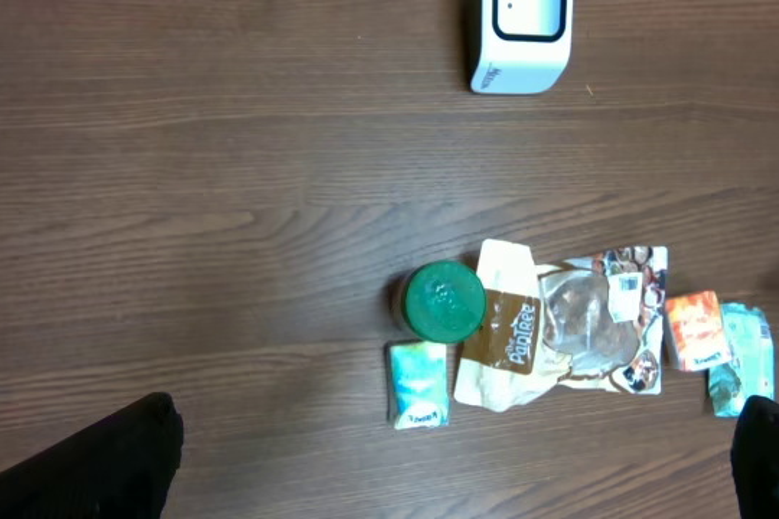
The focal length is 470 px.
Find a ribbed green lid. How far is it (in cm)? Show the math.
Position in the image: (445, 293)
Edges: (404, 302), (485, 302)
Size in pixels = 485 - 404 = 81 px
True size ≈ 6.5 cm
Depth = focal length · true size / size in pixels = 470 · 6.5 / 81 = 37.7 cm
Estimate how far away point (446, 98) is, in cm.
47.7
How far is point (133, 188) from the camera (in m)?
0.405
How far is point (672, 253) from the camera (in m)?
0.520
